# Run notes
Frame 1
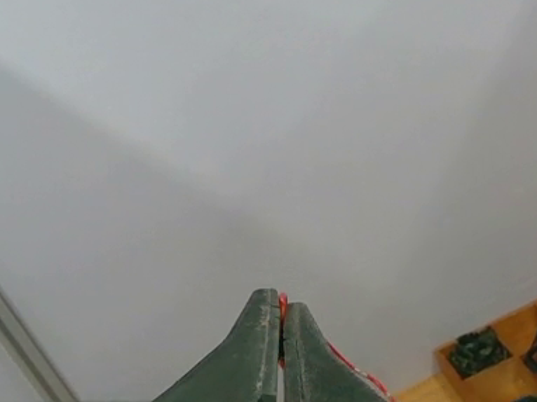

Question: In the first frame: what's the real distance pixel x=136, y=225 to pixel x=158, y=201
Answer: 4.4 centimeters

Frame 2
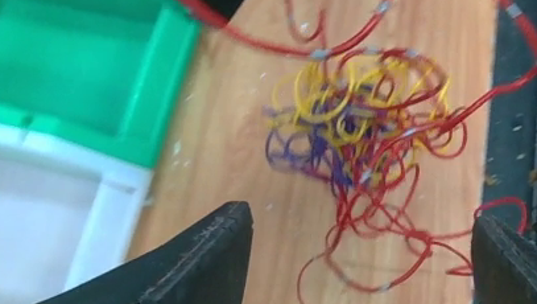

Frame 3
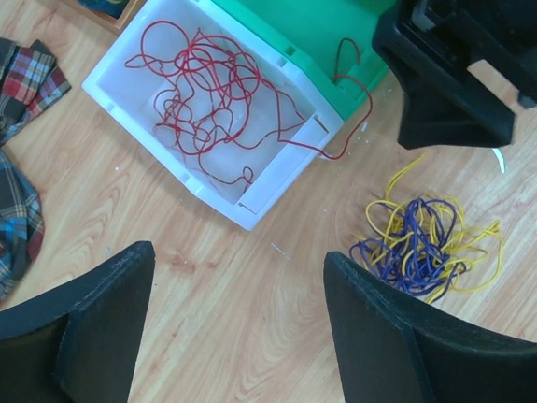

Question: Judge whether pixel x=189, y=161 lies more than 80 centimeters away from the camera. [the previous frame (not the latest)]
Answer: Nope

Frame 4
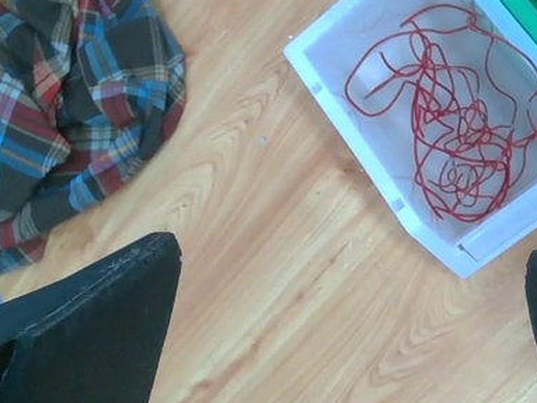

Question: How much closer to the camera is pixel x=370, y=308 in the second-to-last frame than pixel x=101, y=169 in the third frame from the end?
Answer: 26.5 centimeters

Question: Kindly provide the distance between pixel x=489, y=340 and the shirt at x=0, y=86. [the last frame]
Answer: 43.3 centimeters

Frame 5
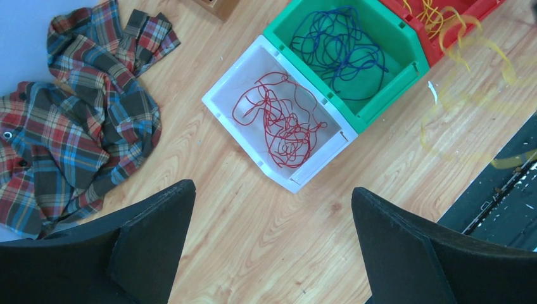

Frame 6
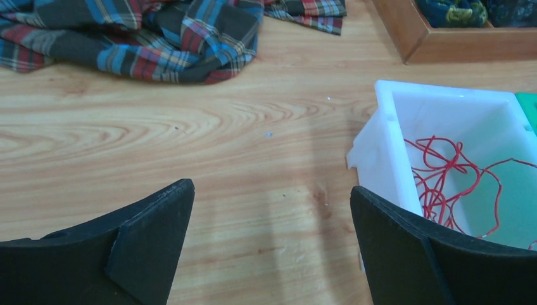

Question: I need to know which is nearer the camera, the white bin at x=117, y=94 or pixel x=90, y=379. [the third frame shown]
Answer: Pixel x=90, y=379

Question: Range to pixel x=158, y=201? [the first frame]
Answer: 76.3 centimeters

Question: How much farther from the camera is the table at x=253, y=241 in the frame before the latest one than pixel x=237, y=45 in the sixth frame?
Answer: 15.0 centimeters

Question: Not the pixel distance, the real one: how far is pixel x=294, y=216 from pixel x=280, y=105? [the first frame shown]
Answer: 14.8 centimeters

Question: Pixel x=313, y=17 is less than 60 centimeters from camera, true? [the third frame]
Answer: Yep

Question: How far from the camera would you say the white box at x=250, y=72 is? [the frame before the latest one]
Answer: 38.5 centimeters

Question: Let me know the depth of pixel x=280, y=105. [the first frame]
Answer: 75.0 centimeters

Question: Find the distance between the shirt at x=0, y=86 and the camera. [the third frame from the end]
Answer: 52.6 centimeters

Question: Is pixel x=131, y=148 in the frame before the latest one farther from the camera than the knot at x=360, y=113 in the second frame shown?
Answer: Yep

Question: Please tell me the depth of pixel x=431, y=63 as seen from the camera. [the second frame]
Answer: 39.0 centimeters

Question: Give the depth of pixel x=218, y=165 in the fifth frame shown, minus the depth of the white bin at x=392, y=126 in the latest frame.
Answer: 26.6 centimeters

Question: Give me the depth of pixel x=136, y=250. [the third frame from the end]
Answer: 13.4 centimeters

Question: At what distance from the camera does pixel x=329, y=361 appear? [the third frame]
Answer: 35.2 centimeters

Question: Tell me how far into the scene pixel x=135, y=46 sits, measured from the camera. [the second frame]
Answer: 43.9 centimeters

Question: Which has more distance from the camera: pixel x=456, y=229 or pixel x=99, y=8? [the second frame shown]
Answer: Pixel x=99, y=8

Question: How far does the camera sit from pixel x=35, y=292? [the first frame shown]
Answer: 77.4 centimeters

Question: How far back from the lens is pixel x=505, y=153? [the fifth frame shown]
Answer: 35.0 centimeters

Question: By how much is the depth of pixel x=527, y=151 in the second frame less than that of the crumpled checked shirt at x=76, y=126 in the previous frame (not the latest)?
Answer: 10.6 centimeters

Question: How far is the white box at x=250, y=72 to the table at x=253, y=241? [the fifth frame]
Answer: 25.9 centimeters

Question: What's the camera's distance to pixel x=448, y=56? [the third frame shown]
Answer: 20.1 centimeters

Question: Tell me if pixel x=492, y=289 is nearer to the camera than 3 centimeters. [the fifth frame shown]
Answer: Nope

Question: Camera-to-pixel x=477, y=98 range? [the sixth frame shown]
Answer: 21.5 centimeters

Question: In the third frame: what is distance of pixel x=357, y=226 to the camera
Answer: 35.7 centimeters

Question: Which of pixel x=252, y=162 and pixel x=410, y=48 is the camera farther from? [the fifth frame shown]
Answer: Pixel x=252, y=162

